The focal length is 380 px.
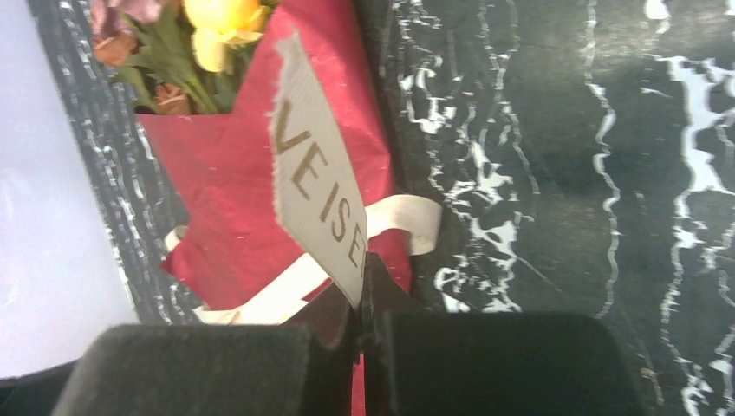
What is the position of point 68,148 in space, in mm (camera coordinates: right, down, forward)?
(-466, -98, 576)

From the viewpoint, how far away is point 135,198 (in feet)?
1.636

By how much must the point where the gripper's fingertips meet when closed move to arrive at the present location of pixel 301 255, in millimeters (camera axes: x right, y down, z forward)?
(-46, 18, 155)

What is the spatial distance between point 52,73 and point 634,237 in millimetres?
709

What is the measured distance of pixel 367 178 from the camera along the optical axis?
0.243 meters

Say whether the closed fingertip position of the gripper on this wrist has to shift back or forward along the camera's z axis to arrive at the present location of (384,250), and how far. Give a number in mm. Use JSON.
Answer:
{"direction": "forward", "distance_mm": 96}

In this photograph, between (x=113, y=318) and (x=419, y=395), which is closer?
(x=419, y=395)

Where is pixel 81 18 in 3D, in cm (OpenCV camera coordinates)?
(-33.9, -22.8, 43.9)

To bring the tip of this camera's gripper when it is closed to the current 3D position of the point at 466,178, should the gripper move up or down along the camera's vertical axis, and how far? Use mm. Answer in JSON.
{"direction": "up", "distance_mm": 39}

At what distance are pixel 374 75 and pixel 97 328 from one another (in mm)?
715

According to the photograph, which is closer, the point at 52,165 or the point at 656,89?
the point at 656,89

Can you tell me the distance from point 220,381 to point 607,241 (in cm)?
22.1

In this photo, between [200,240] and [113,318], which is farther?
[113,318]

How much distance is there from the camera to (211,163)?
0.301m

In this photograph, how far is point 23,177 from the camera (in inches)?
22.97

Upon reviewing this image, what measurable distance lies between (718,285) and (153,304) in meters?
0.640

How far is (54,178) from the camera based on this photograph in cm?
61.4

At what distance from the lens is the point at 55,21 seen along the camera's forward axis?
0.477 metres

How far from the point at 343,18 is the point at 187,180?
0.673 ft

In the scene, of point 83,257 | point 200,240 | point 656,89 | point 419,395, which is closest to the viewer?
point 419,395

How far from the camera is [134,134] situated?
45.0cm

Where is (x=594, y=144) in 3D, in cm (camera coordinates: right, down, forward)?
(11.6, -3.5, 19.1)

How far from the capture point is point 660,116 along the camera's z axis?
0.567 ft

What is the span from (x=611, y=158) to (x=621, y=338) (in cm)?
10.3

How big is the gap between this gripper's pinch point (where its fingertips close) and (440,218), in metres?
0.119

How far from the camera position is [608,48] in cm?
17.6

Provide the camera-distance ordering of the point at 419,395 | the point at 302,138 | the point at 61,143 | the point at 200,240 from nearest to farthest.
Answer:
the point at 419,395 < the point at 302,138 < the point at 200,240 < the point at 61,143
